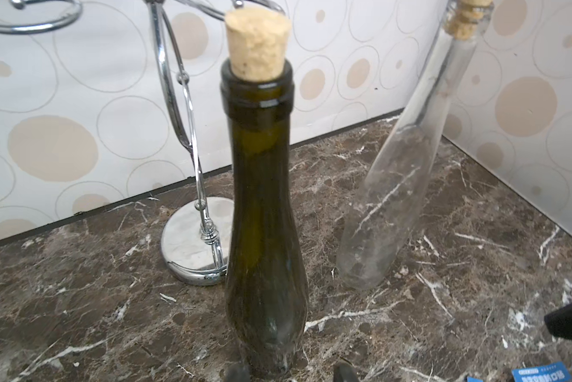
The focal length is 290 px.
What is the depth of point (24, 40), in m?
0.332
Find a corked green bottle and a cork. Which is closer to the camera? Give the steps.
Corked green bottle: pixel (267, 288), depth ≈ 19.4 cm
Cork: pixel (258, 28), depth ≈ 9.2 cm
Comparison: 9.2 < 19.4
Closer: cork
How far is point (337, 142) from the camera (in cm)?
61.6
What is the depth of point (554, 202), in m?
0.560
